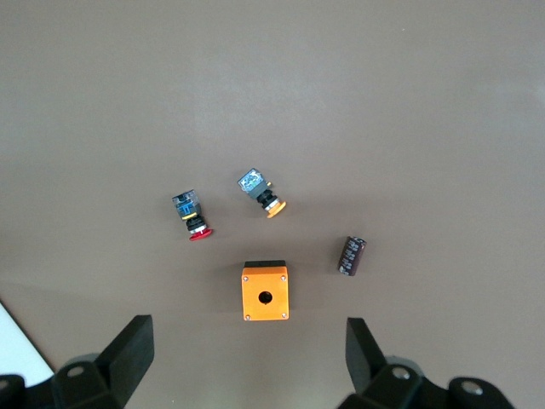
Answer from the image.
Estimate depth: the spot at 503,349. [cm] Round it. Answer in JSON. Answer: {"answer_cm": 61}
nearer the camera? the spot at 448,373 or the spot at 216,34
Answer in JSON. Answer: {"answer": "spot at 216,34"}
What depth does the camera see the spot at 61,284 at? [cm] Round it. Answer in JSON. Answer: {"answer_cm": 57}
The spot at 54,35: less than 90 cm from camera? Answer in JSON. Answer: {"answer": true}
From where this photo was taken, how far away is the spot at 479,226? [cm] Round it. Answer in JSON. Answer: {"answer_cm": 57}
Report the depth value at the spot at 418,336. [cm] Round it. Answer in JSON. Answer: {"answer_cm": 60}
